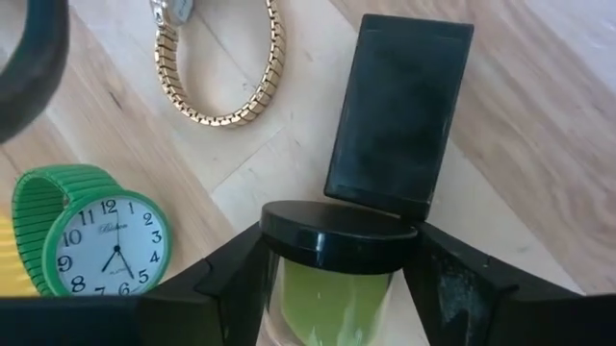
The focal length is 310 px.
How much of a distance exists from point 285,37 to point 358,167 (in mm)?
62

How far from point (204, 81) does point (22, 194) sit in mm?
86

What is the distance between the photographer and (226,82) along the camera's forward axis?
0.130 m

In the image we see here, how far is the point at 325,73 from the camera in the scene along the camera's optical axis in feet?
0.394

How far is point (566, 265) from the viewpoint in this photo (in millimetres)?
102

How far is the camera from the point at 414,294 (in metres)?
0.094

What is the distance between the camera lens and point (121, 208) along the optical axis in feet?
0.376

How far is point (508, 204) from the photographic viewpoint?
0.106 m

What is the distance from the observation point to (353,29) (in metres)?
0.118

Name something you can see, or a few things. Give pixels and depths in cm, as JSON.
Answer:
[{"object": "gold watch", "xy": [226, 71], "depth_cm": 13.0}, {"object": "green watch", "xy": [87, 235], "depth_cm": 10.5}, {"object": "black rectangle", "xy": [399, 110], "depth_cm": 9.8}, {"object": "small hourglass", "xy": [336, 287], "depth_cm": 8.5}]

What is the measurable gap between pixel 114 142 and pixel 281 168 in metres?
0.083

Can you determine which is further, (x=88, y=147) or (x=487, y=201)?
(x=88, y=147)

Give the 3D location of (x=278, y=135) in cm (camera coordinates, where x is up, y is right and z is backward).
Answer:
(1.6, -1.3, -12.5)

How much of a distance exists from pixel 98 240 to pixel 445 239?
11.3 centimetres

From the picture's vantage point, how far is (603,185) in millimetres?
99

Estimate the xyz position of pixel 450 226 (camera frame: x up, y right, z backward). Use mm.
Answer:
(-18, 50, -110)

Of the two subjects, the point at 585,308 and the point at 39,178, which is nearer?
the point at 585,308

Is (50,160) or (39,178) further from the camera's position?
(50,160)
